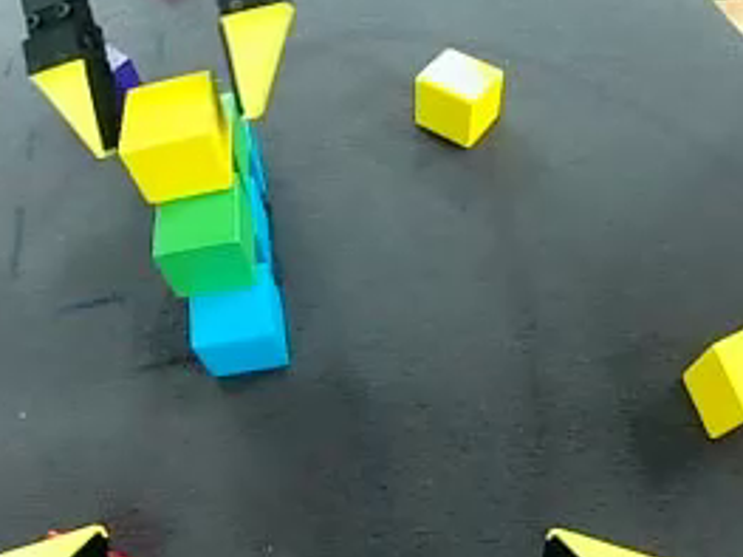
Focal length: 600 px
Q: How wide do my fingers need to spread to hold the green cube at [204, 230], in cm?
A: ~3.3 cm
